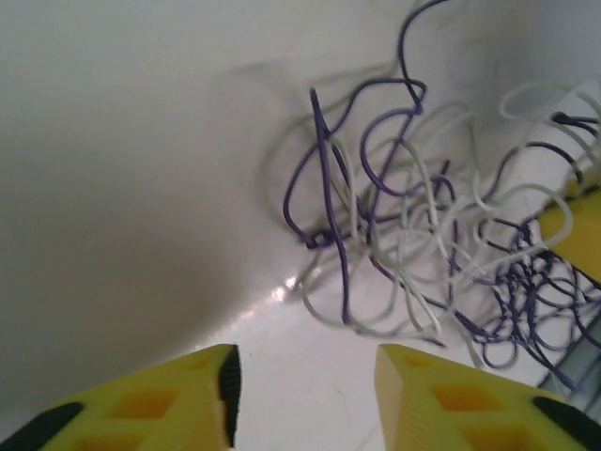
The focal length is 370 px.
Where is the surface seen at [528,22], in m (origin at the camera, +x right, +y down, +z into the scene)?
(0.115, -0.103, 0.185)

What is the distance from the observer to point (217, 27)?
10.3 cm

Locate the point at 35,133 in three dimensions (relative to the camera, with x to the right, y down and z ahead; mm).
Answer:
(-61, -21, 84)

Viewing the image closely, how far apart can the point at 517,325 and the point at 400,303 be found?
0.326 feet

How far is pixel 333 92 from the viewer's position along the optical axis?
0.416 feet

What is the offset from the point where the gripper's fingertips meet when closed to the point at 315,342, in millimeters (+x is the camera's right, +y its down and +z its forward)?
(4, 8, 40)

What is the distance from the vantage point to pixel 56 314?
90 mm

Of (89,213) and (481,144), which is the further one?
(481,144)

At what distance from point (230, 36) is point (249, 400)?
0.11m

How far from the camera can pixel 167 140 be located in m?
0.10

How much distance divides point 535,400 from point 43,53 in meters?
0.12

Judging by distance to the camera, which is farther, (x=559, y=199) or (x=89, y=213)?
(x=559, y=199)

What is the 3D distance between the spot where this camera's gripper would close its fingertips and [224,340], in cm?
3.3

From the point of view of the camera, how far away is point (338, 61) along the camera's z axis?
0.414 feet

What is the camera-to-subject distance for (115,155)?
0.306ft

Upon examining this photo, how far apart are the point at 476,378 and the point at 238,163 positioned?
8.2 cm

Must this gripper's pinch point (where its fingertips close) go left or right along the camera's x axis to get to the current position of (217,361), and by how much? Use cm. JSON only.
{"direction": "left", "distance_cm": 2.0}

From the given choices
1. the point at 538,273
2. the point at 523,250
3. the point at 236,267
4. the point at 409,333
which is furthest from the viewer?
the point at 538,273

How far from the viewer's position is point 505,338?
205 mm

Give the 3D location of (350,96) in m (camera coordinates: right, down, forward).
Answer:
(0.018, -0.046, 0.131)

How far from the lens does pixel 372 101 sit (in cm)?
13.6

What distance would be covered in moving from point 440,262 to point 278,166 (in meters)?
0.09

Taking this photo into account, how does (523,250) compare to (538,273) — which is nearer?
(523,250)

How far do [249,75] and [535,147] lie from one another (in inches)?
6.73

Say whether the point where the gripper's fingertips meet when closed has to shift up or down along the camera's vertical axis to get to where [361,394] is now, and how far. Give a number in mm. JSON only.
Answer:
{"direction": "down", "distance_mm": 34}

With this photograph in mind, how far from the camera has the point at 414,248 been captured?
0.16 meters

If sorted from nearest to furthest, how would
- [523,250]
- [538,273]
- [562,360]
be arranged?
[523,250]
[538,273]
[562,360]
